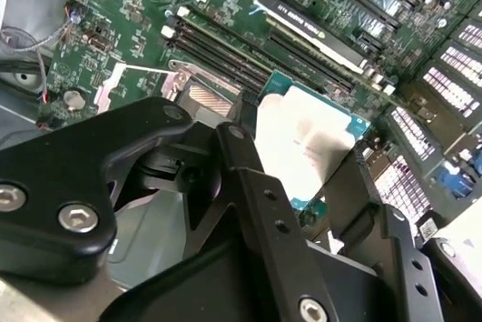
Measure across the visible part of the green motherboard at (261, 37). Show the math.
Actual size: about 33.0 cm
Endpoints: (63, 37), (446, 37)
Size in the image = 446 - 63 = 383 px
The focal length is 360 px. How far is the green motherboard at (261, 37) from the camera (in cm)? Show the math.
Depth = focal length * actual size / size in the image = 360 * 33.0 / 383 = 31.0 cm
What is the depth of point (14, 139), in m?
0.31
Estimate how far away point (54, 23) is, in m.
0.32
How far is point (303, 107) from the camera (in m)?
0.14
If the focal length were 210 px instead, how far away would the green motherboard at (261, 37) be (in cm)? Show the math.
Depth = focal length * actual size / size in the image = 210 * 33.0 / 383 = 18.1 cm
